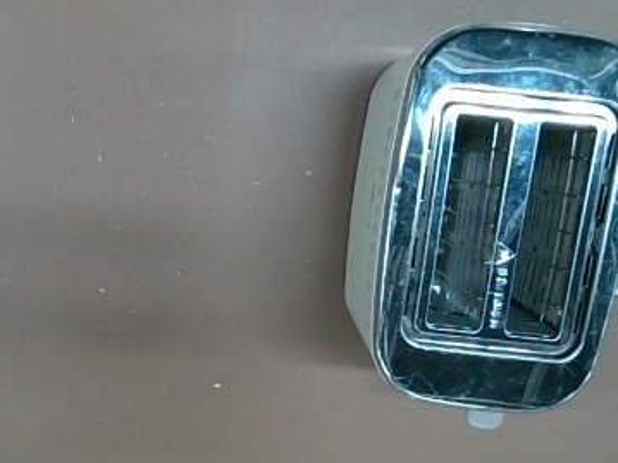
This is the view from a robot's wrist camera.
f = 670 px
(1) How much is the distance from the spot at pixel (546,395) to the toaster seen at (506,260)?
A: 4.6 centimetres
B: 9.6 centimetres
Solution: B: 9.6 centimetres
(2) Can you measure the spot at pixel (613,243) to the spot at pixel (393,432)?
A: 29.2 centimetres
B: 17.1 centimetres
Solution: A: 29.2 centimetres
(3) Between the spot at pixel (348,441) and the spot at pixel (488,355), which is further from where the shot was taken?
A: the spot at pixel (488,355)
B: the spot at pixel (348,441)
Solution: B: the spot at pixel (348,441)
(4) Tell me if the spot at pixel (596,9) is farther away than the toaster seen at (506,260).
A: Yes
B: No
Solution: A: Yes
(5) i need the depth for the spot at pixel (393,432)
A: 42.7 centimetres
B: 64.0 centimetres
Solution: B: 64.0 centimetres
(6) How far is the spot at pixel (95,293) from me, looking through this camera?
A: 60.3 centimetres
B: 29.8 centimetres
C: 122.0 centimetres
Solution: A: 60.3 centimetres
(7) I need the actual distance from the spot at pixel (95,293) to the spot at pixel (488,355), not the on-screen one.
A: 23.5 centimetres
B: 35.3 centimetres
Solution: B: 35.3 centimetres
